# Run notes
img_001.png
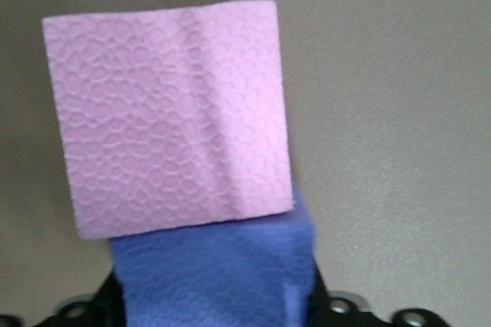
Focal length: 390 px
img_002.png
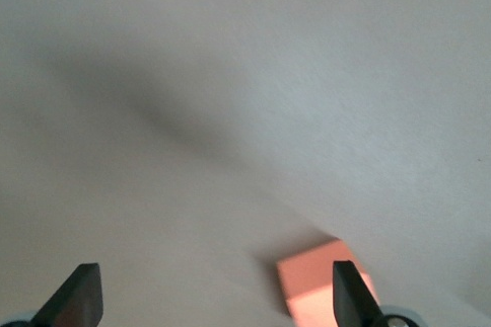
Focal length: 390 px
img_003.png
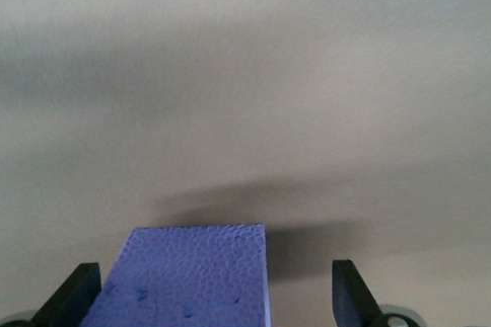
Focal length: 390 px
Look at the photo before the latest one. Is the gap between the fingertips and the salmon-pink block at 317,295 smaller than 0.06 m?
No.
